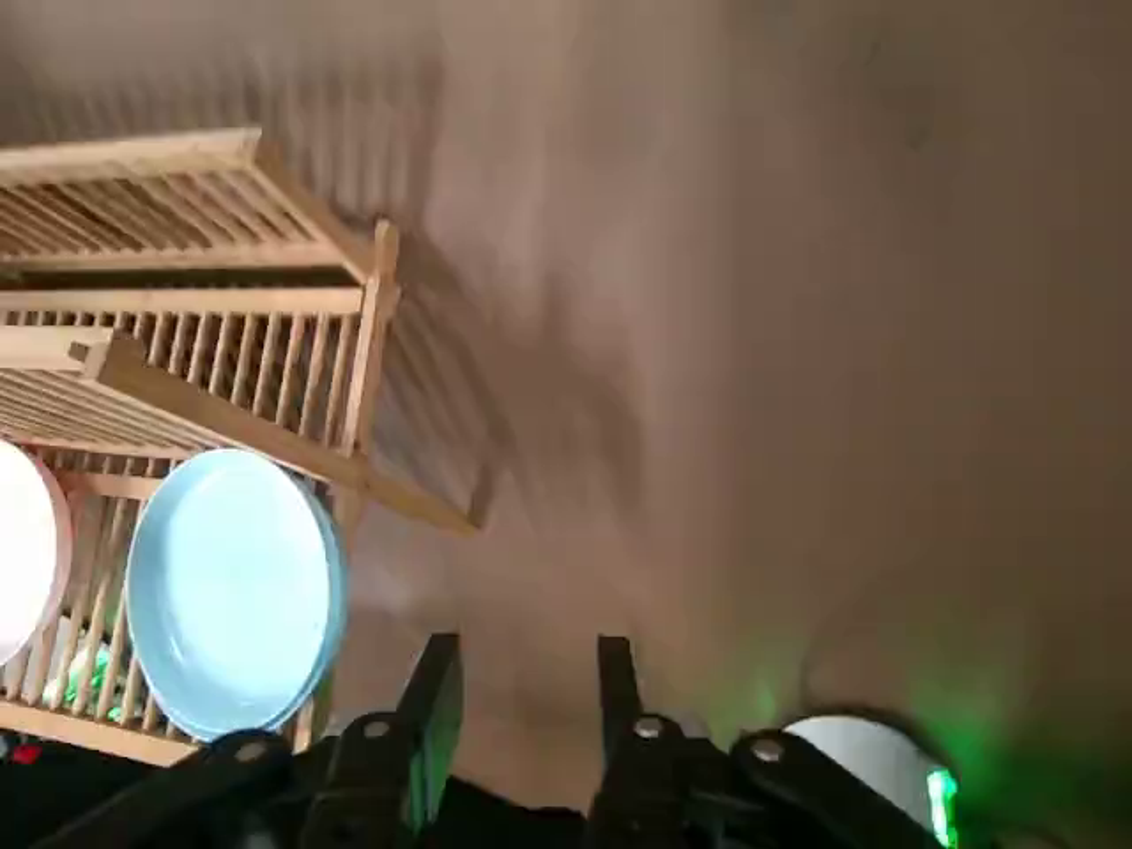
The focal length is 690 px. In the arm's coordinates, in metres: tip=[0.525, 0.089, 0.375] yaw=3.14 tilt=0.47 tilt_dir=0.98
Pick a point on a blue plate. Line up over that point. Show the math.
Blue plate: pixel (232, 589)
Spot straight below the gripper: (703, 255)
Error right in the image ≈ -0.298 m
Error up in the image ≈ -0.212 m
Image right, in the arm's axes = (cos(yaw), sin(yaw)) = (cos(3.14), sin(3.14)) = (-1.000, 0.002)
Image up, in the arm's axes = (-sin(yaw), cos(yaw)) = (-0.002, -1.000)
Move = error right × image right + error up × image up = -0.298 × (-1.000, 0.002) + (-0.212) × (-0.002, -1.000) = (0.298, 0.211) m
New position = tip + move = (0.525, 0.089) + (0.298, 0.211) = (0.823, 0.300) m
Length of the move = √(0.298² + 0.211²) = 0.365 m
Already lined up (within 0.02 m)? 0.365 ≥ 0.02, so no
